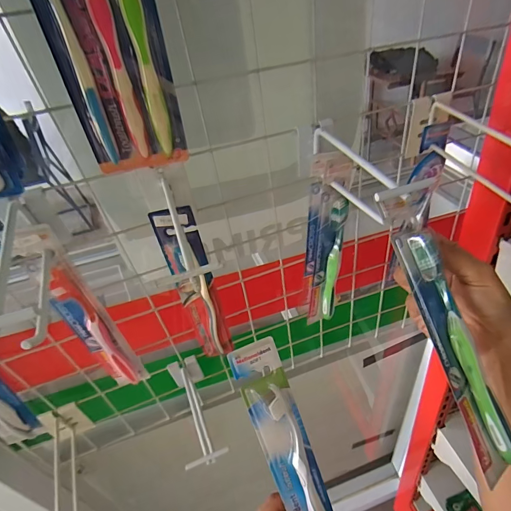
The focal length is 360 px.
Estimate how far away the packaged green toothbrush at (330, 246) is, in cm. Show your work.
Opposite edges: (332, 152), (317, 321)
Physical size parallel to the image plane: about 20.2 cm
Apparent size = sqrt((332 - 317)^2 + (321 - 152)^2) = 170 px
Distance = focal length * physical size / apparent size = 360 * 20.2 / 170 = 42.8 cm
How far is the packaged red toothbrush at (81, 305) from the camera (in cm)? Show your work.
Opposite edges: (24, 228), (131, 384)
Physical size parallel to the image plane: about 19.5 cm
Apparent size = sqrt((131 - 24)^2 + (384 - 228)^2) = 189 px
Distance = focal length * physical size / apparent size = 360 * 19.5 / 189 = 37.1 cm
